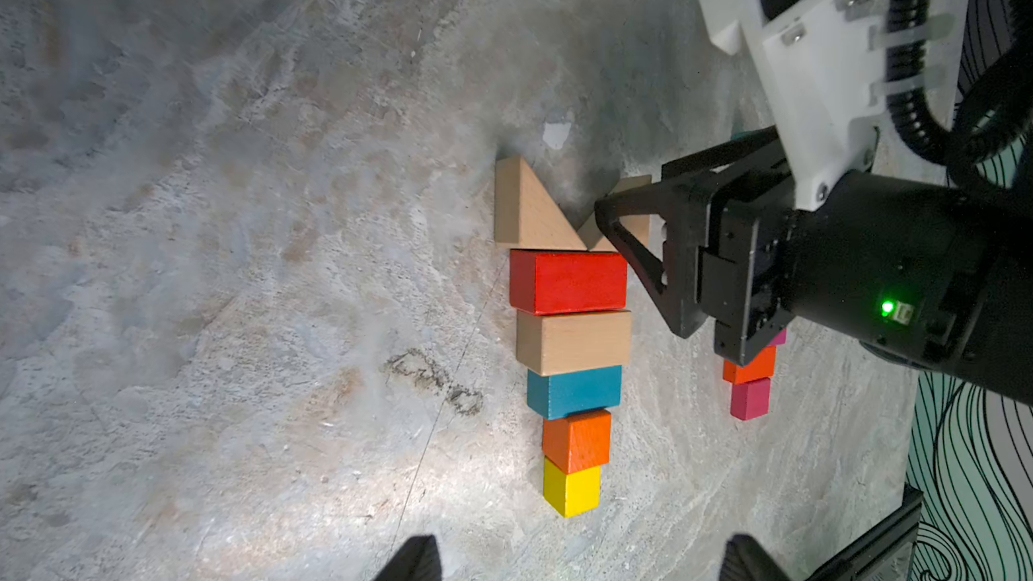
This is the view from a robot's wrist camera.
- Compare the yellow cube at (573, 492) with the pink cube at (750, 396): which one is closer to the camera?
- the yellow cube
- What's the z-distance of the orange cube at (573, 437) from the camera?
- roughly 24.6 centimeters
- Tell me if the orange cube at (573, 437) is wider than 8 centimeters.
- no
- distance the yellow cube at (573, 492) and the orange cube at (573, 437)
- roughly 3.3 centimeters
